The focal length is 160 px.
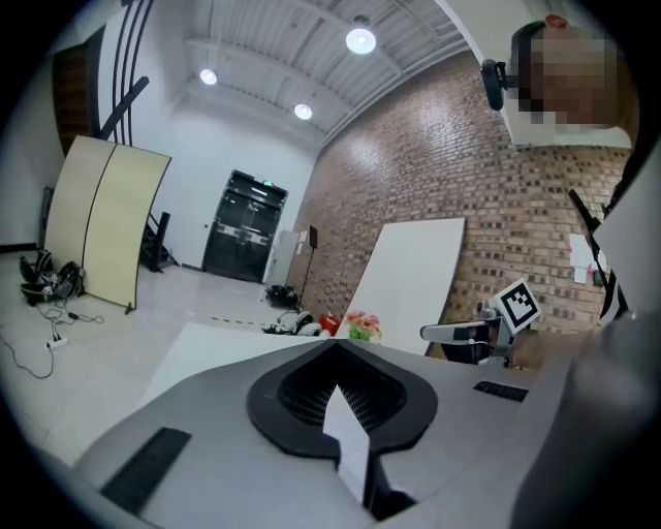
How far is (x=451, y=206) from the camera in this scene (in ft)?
3.89

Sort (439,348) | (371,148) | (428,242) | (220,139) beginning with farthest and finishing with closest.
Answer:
(220,139)
(371,148)
(428,242)
(439,348)

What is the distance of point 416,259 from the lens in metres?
1.24

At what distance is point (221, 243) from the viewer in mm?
4175

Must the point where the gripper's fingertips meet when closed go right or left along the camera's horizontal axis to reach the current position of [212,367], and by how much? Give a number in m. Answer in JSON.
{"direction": "left", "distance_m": 0.332}

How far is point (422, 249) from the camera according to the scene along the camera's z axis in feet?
4.06

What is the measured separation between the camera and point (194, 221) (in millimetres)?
3600

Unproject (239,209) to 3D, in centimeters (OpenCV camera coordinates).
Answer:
(-296.9, -169.4, 433.9)

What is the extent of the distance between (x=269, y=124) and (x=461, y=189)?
6.21 meters

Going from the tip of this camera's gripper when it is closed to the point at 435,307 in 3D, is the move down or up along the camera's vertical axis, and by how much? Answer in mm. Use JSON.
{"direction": "down", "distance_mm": 255}

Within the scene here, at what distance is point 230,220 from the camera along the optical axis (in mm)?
4257

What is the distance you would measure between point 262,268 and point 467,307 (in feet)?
16.96

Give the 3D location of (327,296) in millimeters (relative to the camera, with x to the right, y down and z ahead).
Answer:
(-91, 530, 2466)

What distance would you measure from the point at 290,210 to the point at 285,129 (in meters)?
3.08

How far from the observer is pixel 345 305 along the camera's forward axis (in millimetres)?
2068

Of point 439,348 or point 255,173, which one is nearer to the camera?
point 439,348

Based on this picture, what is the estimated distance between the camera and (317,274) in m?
2.93

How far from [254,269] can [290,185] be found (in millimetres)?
3113

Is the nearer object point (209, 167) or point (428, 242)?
point (428, 242)

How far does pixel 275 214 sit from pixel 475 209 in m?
5.17

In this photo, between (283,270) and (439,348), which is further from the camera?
(283,270)

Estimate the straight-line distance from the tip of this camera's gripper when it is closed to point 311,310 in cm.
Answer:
283.3

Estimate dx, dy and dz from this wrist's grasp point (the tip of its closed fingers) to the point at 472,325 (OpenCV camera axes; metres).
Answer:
(0.207, 0.044, 0.075)

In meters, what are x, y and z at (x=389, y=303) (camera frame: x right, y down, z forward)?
(0.477, 0.342, 1.261)

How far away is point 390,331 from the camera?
1.13 metres

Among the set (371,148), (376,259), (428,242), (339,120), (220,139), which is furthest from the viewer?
(339,120)

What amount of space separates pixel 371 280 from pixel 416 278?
47.8cm
